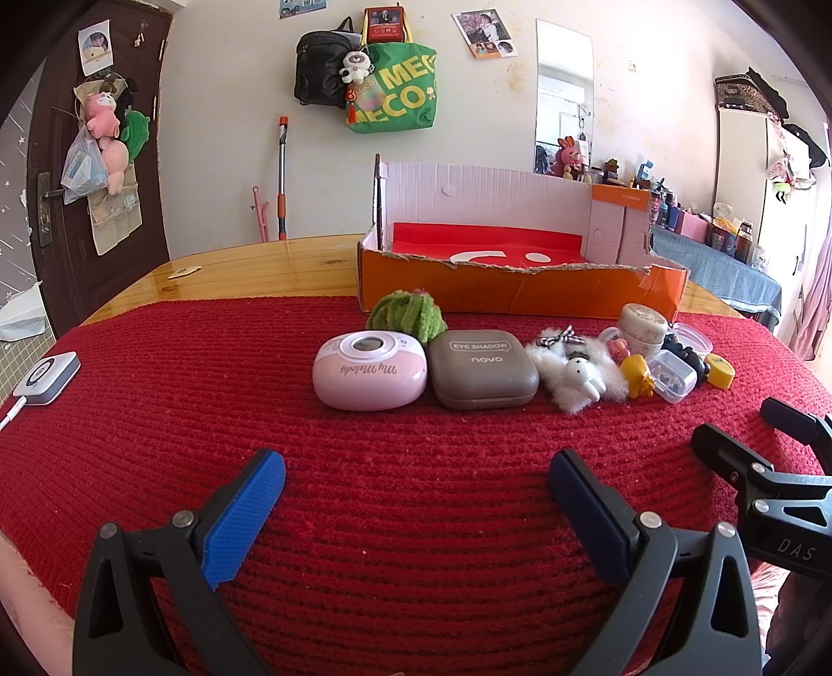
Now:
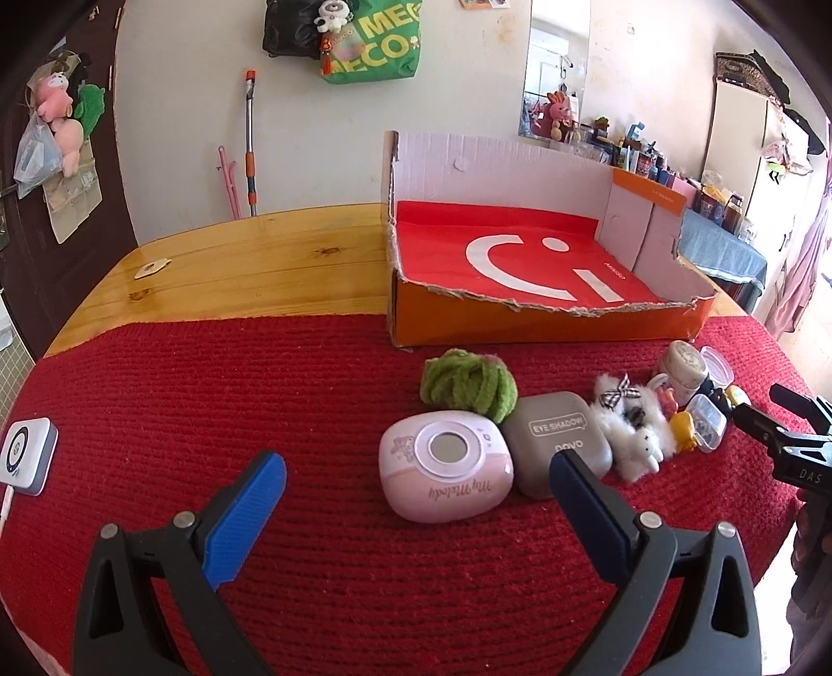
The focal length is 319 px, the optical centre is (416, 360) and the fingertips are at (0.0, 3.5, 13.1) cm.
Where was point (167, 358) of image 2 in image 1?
[185, 320]
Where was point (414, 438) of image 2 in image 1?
[343, 339]
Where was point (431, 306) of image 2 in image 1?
[388, 273]
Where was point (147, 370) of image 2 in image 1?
[167, 327]
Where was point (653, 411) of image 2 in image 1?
[599, 355]
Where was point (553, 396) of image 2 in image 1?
[482, 331]
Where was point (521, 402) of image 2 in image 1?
[449, 332]
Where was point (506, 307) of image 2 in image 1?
[445, 266]
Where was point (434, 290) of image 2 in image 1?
[387, 255]
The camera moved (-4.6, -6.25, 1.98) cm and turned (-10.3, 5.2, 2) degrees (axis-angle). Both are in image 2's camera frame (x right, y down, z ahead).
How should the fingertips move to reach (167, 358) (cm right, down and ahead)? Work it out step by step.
Same point in image 1: (185, 320)
Lens distortion: too large to triangulate
Depth ≈ 17.1 cm
Right of the camera ≈ -17.2 cm
Down from the camera ≈ -0.2 cm
From the fingertips = (right, down, depth) - fingertips = (-17.2, -0.2, 17.1) - (0.0, 3.5, 13.1) = (-17.2, -3.7, 4.0) cm
If I closed now, would that point be between the fingertips? no
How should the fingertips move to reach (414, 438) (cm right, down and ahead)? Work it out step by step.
Same point in image 1: (343, 339)
Lens distortion: small
Corrected for the turn = (343, 339) rotated by (10.3, -5.2, -2) degrees = (307, 282)
Parallax in y = 282 - 438 = -156 px
Pixels from centre = 282 - 360 = -78 px
Depth = (focal length * move down - pixels from centre * move ahead) / parallax = (319 * (-6.25) - (-78) * 1.98) / (-156) = (-1993.75 - (-154.44)) / (-156) = -1839.31 / (-156) = 11.8 cm
Right of the camera = (x - centre x) * depth / focal length = (414 - 416) * 11.8 / 319 = -0.1 cm
Down from the camera = (y - centre y) * depth / focal length = (438 - 360) * 11.8 / 319 = 2.9 cm
From the fingertips = (right, down, depth) - fingertips = (-0.1, 2.9, 11.8) - (0.0, 3.5, 13.1) = (-0.1, -0.6, -1.3) cm
If I closed now, would that point be between the fingertips? yes
